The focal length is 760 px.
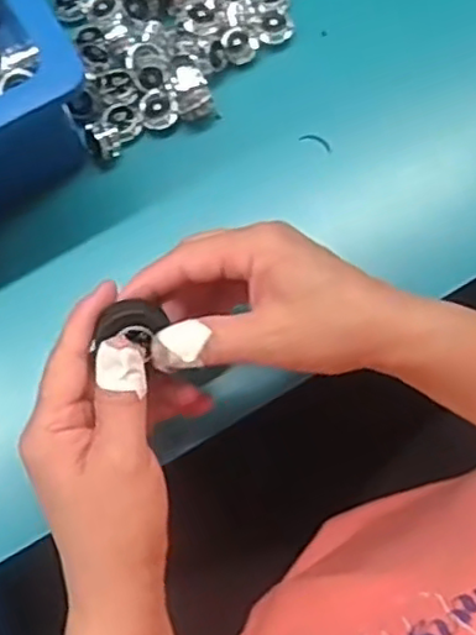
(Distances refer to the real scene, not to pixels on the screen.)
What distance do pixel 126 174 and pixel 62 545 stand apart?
0.236 meters

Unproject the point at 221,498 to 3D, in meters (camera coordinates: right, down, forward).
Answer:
(-0.011, 0.128, 0.569)

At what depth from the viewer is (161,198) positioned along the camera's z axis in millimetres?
506

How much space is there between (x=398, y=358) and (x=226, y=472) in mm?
239

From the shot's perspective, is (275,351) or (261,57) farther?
(261,57)

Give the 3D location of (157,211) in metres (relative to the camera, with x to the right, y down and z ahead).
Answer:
(-0.054, -0.072, 0.507)

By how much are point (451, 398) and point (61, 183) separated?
273 mm

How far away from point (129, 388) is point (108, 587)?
85 mm

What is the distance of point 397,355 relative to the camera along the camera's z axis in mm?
367

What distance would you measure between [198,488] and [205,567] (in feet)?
0.173

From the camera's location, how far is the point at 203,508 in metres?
0.563

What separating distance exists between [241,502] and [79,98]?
30.9 centimetres

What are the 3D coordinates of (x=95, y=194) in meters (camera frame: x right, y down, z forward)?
(-0.093, -0.082, 0.497)

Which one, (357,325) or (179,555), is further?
(179,555)

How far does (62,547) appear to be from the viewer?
36.2 cm

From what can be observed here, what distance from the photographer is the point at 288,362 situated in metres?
0.365

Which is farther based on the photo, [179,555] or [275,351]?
[179,555]

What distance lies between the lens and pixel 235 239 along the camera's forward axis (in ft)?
1.210

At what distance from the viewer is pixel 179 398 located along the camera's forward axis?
15.76 inches

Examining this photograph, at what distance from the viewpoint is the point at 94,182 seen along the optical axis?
493 mm

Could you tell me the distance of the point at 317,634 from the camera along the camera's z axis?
360mm
